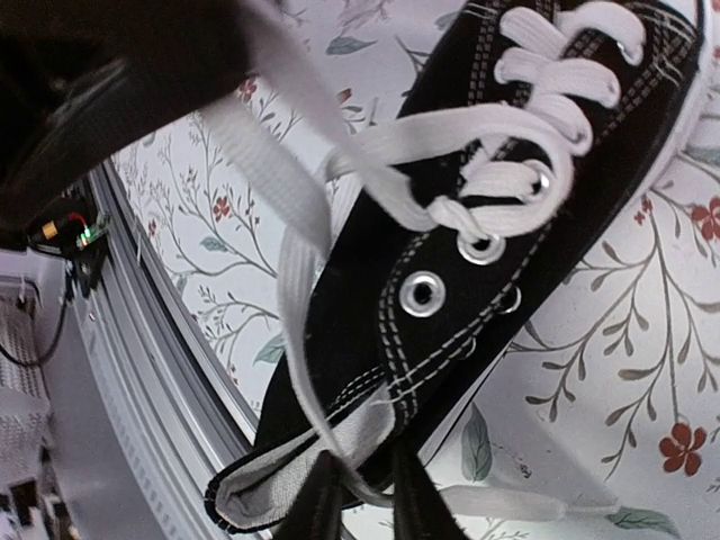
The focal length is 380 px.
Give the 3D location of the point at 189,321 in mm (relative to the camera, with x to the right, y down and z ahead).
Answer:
(-107, 33, 220)

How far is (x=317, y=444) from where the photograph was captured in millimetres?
104

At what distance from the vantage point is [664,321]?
93 mm

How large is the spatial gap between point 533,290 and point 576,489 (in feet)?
0.24

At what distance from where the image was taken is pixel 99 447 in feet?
1.00

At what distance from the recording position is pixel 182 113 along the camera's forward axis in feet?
0.14

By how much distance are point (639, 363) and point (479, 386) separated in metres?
0.06

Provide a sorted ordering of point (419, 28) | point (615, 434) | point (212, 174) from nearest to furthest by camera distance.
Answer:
point (615, 434) < point (419, 28) < point (212, 174)

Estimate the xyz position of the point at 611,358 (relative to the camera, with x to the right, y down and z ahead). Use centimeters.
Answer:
(7.9, 2.9, 10.1)

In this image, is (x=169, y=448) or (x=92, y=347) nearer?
(x=169, y=448)

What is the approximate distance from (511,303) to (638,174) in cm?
4.8

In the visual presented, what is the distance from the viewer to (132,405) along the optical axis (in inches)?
10.16

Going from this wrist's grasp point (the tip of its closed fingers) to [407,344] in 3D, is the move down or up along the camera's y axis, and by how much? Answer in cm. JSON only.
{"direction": "up", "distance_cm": 3.6}

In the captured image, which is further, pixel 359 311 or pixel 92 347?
pixel 92 347

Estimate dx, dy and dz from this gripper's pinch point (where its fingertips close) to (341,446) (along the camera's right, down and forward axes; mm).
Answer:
(-7, -5, 1)

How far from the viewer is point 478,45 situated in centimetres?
10.3

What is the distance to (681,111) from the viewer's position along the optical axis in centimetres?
7.2

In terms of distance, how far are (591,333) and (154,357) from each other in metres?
0.26

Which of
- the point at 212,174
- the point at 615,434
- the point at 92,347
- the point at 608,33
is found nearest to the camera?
the point at 608,33

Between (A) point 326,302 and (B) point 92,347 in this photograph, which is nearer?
(A) point 326,302

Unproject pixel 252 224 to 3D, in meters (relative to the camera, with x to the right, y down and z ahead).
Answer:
(-0.057, -0.023, 0.196)

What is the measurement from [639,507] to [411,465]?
88 mm

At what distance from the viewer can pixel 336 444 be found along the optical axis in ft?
0.31

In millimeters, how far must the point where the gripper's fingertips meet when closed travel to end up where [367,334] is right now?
37

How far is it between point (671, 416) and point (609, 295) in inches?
1.81

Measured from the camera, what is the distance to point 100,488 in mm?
309

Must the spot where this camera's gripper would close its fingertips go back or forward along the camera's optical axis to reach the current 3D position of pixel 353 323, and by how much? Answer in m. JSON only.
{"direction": "forward", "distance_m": 0.021}
